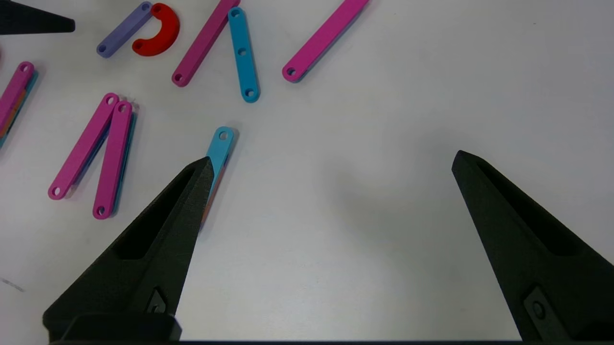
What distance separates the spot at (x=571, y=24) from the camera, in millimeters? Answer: 301 millimeters.
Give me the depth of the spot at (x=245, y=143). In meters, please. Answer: 0.321 meters.
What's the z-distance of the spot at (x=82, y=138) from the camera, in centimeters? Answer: 33.8 centimeters.
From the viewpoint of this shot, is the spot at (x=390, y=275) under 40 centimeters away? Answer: Yes.
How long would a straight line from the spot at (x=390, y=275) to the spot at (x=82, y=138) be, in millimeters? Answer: 349 millimeters.
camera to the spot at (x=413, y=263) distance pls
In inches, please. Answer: 10.7 inches.
